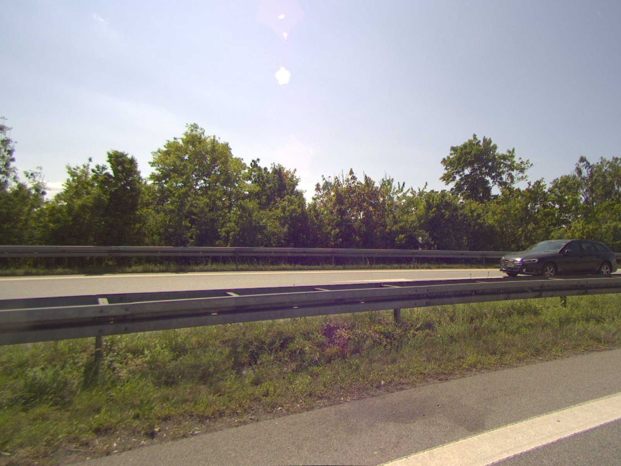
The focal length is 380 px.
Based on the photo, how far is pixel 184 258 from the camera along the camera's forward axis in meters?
15.8

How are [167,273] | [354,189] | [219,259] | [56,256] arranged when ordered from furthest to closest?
[354,189], [219,259], [56,256], [167,273]

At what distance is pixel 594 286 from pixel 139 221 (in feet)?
47.4

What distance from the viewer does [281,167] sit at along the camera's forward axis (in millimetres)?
26497

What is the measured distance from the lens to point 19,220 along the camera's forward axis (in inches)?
523

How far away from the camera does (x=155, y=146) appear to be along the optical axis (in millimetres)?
21607

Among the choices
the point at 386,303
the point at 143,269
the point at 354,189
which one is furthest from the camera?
the point at 354,189

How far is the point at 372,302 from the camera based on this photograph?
526 centimetres

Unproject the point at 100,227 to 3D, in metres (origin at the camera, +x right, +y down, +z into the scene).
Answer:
(-7.48, -0.17, 14.04)

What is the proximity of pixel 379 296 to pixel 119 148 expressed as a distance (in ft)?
42.6

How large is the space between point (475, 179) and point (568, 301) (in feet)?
71.9

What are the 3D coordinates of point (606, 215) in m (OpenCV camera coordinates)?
(21.25, -1.22, 26.48)

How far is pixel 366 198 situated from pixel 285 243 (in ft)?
17.8

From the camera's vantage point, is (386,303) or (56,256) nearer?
(386,303)

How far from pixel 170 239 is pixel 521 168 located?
2704 cm

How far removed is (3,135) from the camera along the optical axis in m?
14.5

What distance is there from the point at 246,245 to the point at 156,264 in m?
3.15

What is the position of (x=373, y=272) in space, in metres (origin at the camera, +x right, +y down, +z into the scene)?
(2.30, 1.35, 13.68)

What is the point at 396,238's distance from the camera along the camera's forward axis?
19.1 meters

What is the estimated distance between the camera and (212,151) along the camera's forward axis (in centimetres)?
2163

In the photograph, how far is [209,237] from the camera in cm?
1662

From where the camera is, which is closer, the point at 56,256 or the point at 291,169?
the point at 56,256

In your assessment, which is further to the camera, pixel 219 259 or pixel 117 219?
pixel 219 259
